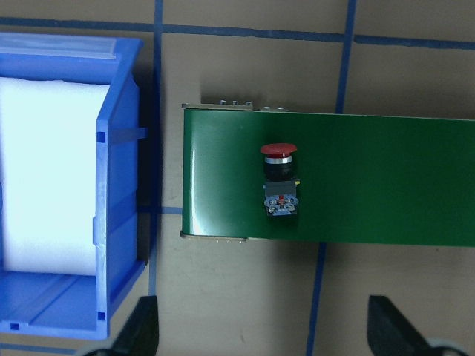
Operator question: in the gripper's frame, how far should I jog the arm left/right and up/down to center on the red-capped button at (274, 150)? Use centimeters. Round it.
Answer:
To center the red-capped button at (274, 150) on the tool axis, the gripper moves 3 cm right and 6 cm up.
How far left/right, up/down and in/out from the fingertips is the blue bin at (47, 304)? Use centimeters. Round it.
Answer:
Shift 24 cm left, 12 cm down and 23 cm forward.
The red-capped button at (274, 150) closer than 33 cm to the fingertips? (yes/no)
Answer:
yes
